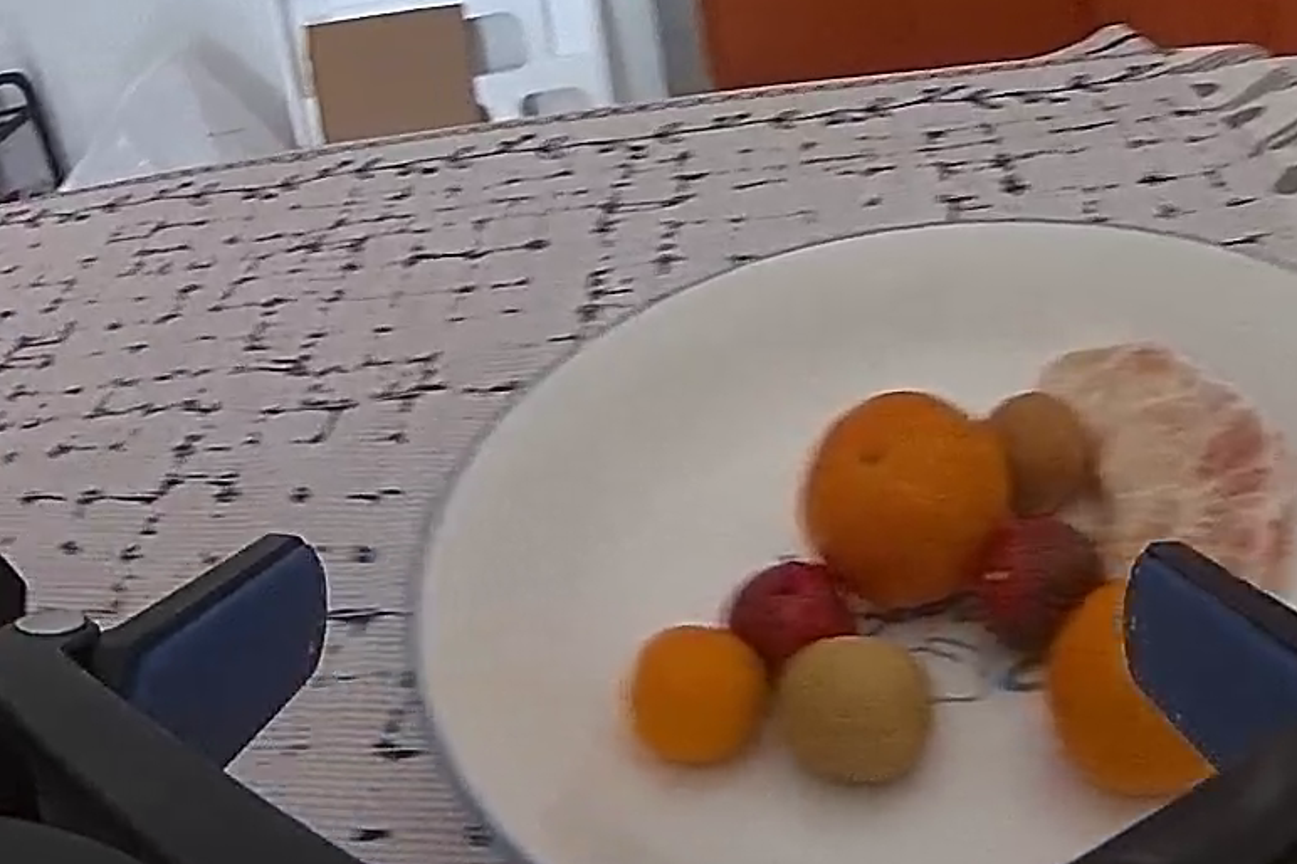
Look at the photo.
The small orange @ column 911, row 476 has a width of 1.4 inches.
The range from the camera to the small orange @ column 911, row 476 is 8.9 inches.
In camera coordinates, the white plate has a depth of 10.1 inches.
Comparing the patterned cloth and the peeled pomelo segment, the more distant object is the patterned cloth.
